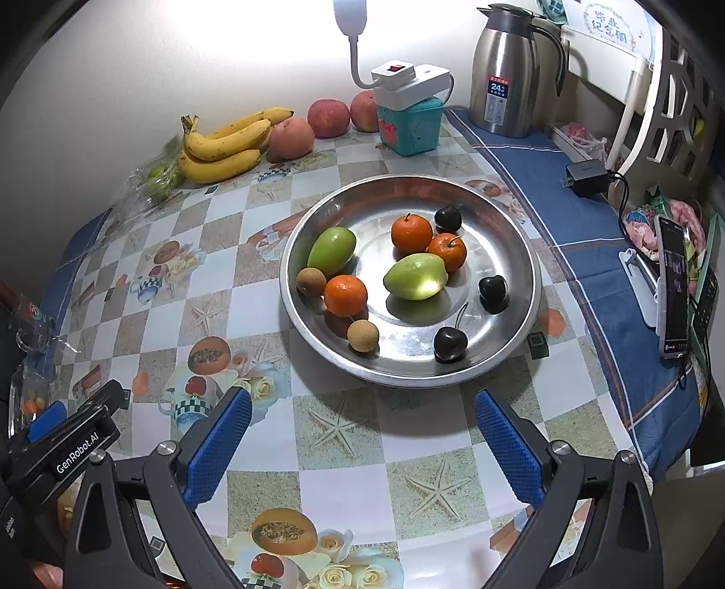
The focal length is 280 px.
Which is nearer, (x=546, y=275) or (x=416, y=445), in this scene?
(x=416, y=445)

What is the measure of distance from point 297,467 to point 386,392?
93 mm

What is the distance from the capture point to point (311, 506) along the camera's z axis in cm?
16.9

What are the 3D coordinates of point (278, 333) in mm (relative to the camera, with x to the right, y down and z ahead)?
(-76, 20, 246)

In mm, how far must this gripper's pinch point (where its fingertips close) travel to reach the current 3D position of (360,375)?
58

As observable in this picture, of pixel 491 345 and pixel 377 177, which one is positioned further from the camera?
pixel 377 177

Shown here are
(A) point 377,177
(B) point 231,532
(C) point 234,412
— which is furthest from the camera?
(A) point 377,177

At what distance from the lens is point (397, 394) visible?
0.21m

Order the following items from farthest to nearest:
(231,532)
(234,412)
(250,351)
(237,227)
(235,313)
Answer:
1. (237,227)
2. (235,313)
3. (250,351)
4. (231,532)
5. (234,412)

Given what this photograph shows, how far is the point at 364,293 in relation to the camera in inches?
9.06

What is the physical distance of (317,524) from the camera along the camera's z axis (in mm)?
160

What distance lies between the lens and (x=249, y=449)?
0.643 ft

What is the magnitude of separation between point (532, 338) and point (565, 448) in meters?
0.18

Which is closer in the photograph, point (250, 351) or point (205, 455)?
point (205, 455)

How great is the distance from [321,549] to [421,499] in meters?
0.09

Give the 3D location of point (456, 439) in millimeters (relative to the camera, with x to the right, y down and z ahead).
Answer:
(72, 97, 186)

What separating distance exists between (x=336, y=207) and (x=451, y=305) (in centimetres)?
15.9

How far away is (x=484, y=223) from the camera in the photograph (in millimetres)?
268

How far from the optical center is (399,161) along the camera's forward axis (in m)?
0.35

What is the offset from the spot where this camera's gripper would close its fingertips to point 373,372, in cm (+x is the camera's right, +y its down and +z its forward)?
(0.7, 0.5, 5.7)

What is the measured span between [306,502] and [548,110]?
31.16 inches

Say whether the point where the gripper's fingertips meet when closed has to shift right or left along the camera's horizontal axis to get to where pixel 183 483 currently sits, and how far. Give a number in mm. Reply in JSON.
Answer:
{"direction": "left", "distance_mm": 50}

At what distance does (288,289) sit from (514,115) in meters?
0.49

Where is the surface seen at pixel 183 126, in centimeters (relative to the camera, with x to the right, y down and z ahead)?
(-32.4, -33.7, 34.4)

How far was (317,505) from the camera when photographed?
0.556 feet

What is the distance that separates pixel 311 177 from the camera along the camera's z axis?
353 millimetres

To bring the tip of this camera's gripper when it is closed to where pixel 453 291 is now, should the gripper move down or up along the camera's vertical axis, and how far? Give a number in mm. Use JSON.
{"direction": "up", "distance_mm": 55}
